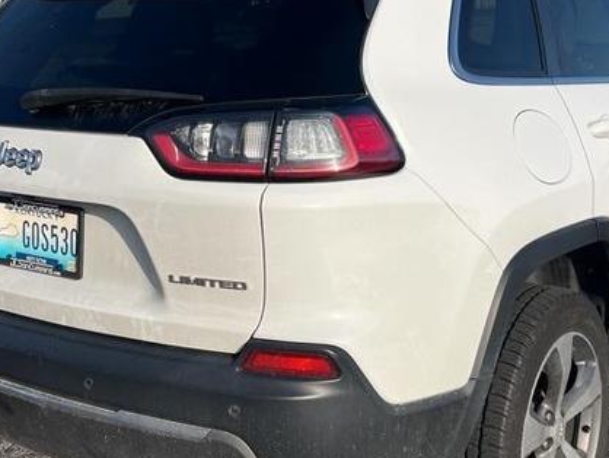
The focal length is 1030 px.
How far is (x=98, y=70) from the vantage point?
8.49 feet

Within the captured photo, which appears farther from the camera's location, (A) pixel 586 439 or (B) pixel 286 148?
(A) pixel 586 439

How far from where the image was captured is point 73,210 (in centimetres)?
251

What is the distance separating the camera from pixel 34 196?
2574 millimetres

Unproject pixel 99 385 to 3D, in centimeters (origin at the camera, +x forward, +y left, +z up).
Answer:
(245, 49, -37)

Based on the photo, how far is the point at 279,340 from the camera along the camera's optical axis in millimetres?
2243

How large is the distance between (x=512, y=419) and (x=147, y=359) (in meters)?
0.90

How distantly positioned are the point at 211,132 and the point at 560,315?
1.07 meters

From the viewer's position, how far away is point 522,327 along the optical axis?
260 centimetres

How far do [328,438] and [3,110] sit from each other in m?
1.24

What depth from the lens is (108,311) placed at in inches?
97.0

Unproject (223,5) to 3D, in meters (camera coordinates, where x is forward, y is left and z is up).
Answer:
(2.52, 0.20, 0.55)

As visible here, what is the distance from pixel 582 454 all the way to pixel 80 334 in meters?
1.45

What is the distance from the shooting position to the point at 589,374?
115 inches

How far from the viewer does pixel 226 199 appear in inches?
87.6

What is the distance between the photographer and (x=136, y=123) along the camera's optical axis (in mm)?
2388

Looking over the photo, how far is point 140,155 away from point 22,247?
1.69 feet

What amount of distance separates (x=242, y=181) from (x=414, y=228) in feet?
1.30

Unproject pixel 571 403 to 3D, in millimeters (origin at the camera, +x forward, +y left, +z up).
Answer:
(2892, -742, -482)

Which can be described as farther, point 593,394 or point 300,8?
point 593,394
